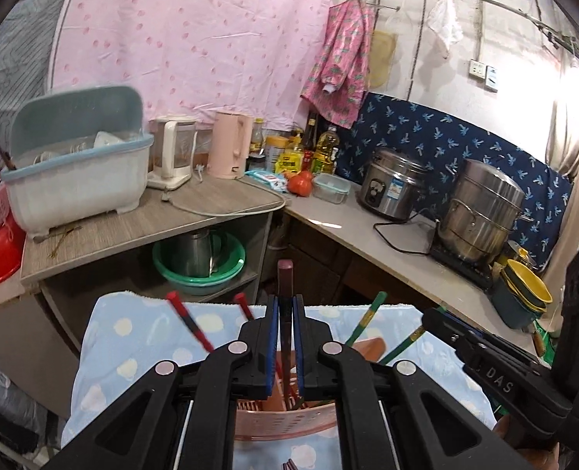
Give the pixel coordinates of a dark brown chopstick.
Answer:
(286, 282)

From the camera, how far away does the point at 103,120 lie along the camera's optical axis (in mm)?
458

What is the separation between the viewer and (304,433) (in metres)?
0.233

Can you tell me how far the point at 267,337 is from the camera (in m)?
0.084

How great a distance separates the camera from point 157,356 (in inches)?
10.91

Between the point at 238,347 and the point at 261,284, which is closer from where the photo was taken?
the point at 238,347

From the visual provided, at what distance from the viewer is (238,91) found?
832mm

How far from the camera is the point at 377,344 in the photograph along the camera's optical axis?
239 millimetres

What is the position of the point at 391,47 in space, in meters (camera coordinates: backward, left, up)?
(-0.920, -0.561, 1.027)

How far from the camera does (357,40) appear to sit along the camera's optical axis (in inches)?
33.24

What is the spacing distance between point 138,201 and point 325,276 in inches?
27.78

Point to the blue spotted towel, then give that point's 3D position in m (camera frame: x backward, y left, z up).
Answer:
(129,352), at (-0.265, 0.236, -0.174)

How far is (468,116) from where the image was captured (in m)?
0.810

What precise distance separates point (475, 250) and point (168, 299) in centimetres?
83.9

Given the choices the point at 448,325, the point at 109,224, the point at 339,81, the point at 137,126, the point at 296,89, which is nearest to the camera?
the point at 448,325

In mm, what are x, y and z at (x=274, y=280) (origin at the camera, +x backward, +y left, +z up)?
(-1127, 72, -215)

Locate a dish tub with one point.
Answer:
(79, 181)

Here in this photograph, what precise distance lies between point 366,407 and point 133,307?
0.421 m

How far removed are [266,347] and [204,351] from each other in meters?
0.288

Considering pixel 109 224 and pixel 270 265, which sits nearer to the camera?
pixel 109 224
